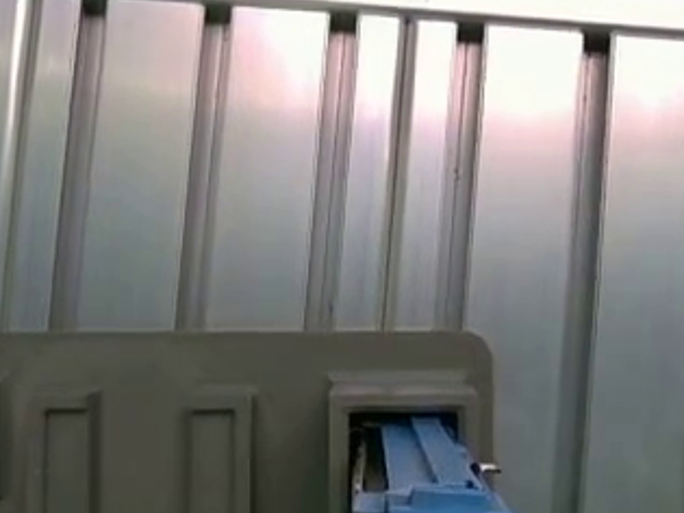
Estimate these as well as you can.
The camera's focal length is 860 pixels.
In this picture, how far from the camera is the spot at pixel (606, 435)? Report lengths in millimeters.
258 mm
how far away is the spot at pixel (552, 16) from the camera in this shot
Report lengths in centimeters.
26.3 cm
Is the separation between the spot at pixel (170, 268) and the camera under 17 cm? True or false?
False
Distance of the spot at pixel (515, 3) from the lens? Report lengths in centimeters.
26.3 cm
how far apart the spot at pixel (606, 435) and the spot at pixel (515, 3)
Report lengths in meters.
0.135 m
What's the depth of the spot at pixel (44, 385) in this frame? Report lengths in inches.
9.9 in
